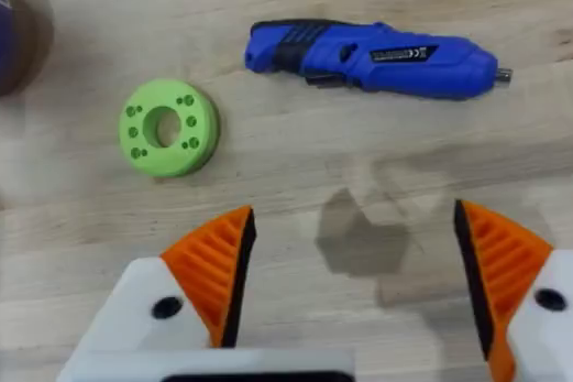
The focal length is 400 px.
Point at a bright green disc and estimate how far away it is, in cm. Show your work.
Location: (164, 95)
Edges: (119, 128), (217, 128)
Size in pixels = 217 - 119 = 98 px
True size ≈ 9.0 cm
Depth = focal length * true size / size in pixels = 400 * 9.0 / 98 = 36.7 cm
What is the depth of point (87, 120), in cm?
39.2
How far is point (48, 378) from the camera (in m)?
0.39
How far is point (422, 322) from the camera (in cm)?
34.1
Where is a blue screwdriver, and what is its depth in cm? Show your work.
Location: (372, 57)
Edges: (247, 44), (511, 70)
Size in pixels = sqrt((511 - 247)^2 + (70 - 44)^2) = 265 px
True size ≈ 21.7 cm
Depth = focal length * true size / size in pixels = 400 * 21.7 / 265 = 32.8 cm
